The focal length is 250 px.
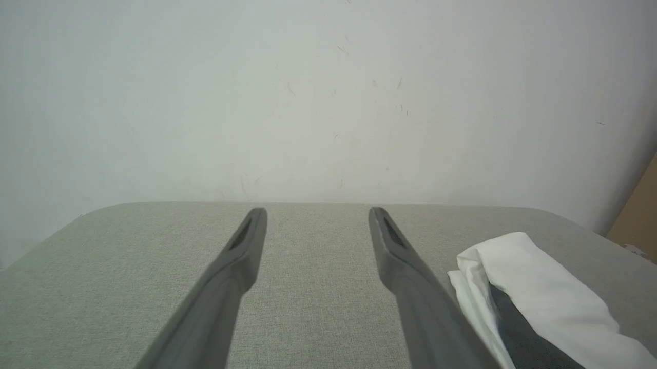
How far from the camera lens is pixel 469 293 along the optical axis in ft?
0.956

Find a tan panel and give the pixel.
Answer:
(638, 216)

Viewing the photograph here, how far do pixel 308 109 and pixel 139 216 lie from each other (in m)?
0.410

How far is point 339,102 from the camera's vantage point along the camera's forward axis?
615 millimetres

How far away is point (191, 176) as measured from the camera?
641 mm

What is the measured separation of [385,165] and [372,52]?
0.288 metres

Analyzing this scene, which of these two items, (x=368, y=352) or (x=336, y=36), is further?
(x=336, y=36)

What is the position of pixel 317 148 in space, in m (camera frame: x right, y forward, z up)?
(-0.023, 0.653, 0.079)

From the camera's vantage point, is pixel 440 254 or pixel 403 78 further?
pixel 403 78

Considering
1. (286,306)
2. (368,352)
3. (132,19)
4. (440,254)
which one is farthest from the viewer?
(132,19)

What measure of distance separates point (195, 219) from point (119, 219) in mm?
137

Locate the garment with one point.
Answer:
[538,292]

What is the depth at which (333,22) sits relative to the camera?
544 mm

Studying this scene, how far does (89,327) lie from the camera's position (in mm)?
238

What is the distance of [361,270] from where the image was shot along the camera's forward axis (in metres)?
0.331

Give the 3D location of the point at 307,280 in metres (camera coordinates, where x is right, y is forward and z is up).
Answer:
(-0.023, 0.308, -0.124)

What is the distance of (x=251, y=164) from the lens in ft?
2.128

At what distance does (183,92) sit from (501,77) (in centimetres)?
78.2

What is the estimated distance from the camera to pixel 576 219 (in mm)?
877
